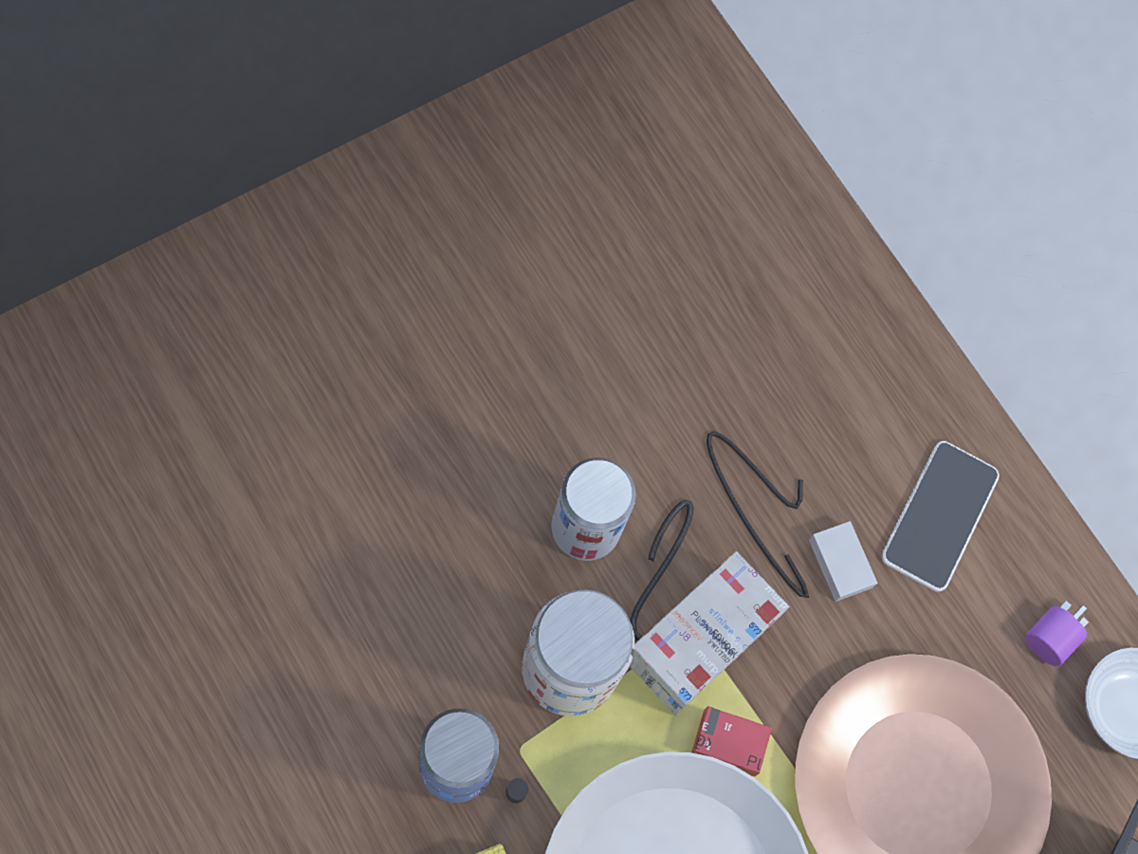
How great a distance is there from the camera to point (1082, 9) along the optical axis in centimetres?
255.0

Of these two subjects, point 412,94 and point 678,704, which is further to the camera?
point 412,94

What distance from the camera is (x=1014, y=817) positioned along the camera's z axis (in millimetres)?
1523

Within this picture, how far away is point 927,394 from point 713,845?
19.50 inches

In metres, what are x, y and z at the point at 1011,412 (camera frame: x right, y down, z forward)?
(0.616, -0.020, 2.326)

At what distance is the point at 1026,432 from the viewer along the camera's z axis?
2318mm

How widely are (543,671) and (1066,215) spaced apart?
4.479ft

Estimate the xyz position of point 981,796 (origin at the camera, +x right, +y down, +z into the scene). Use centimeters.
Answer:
(37.8, 33.9, 153.4)

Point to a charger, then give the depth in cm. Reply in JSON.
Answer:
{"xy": [1057, 634], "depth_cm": 155.5}

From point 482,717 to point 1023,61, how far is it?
1.560 metres

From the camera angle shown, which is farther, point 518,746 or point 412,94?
point 412,94

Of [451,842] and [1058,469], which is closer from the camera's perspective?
[451,842]

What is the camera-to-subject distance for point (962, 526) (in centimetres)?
161.3

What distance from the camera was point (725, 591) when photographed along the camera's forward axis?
4.955 ft

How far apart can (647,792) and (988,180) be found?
4.199 feet

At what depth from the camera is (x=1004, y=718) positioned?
5.077ft

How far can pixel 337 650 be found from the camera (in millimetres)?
1530

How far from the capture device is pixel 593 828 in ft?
4.902
